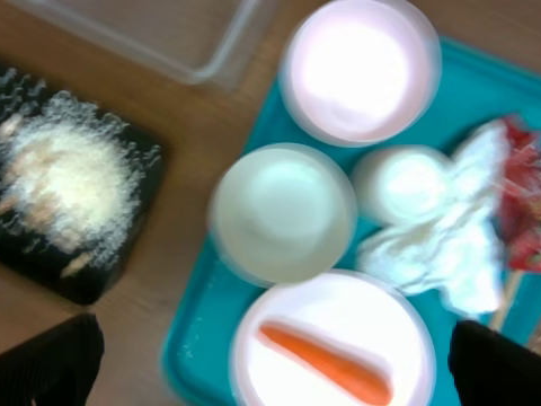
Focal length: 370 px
**Question:** How much distance separates the camera from pixel (213, 305)? [millimetres] Number only.
**Answer:** 374

**Question:** What depth does the camera see pixel (397, 67) at? [millimetres] Number only.
**Answer:** 330

**Question:** Let me know the depth of pixel (511, 199). [millimetres] Number only.
**Answer:** 287

**Question:** Pixel (154, 29) — depth? [millimetres] Number only.
**Answer:** 364

**Question:** How far away from the viewer does pixel (345, 61) sit? [millimetres] Number only.
**Answer:** 337

**Question:** What's the distance between pixel (397, 67) and pixel (213, 305)? [millimetres] Number only.
**Answer:** 289

**Question:** Pixel (273, 173) — depth? [millimetres] Number only.
**Answer:** 352

**Question:** What's the distance to pixel (333, 84) from the camera position? [millimetres] Number only.
**Answer:** 340

